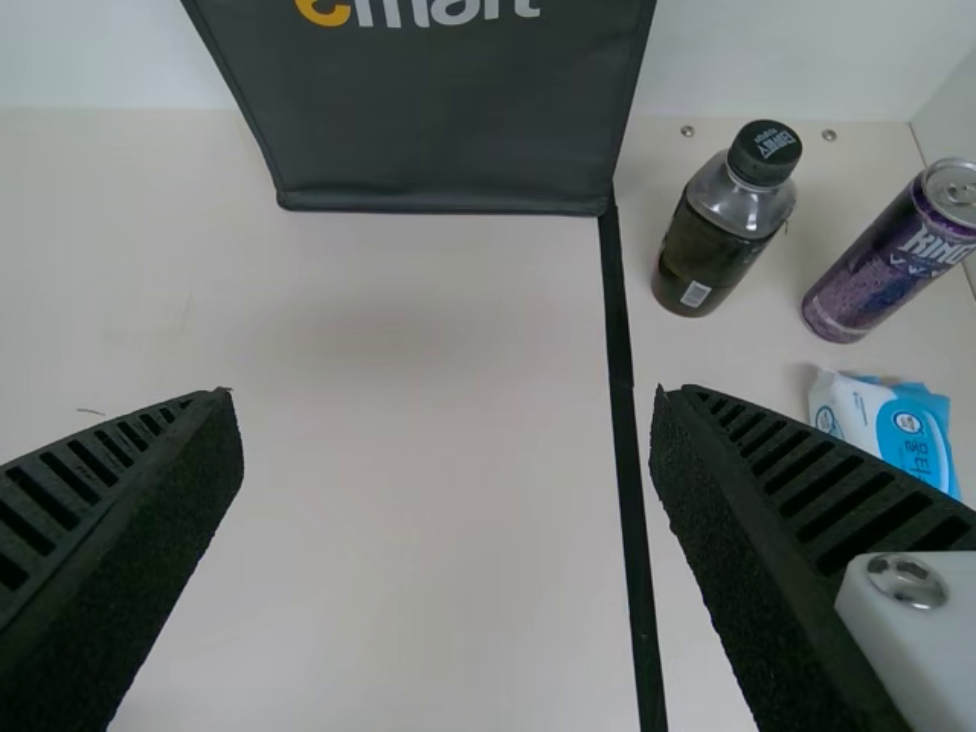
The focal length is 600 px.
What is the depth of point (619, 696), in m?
0.385
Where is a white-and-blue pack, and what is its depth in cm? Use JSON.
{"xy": [895, 423], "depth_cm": 42.2}
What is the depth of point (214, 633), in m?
0.395
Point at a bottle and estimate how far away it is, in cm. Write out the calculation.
Pixel: (737, 202)
Edges: (687, 187), (764, 246)
Span in the image = sqrt((764 - 687)^2 + (246 - 187)^2) = 97 px
Real span: about 6.7 cm
Distance from the camera = focal length * real span / span in the image = 600 * 6.7 / 97 = 41.4 cm
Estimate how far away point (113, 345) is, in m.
0.484
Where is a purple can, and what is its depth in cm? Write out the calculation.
Pixel: (923, 235)
Edges: (872, 224), (929, 282)
Span in the image = sqrt((929 - 872)^2 + (282 - 224)^2) = 81 px
Real span: about 5.4 cm
Distance from the camera = focal length * real span / span in the image = 600 * 5.4 / 81 = 40.0 cm
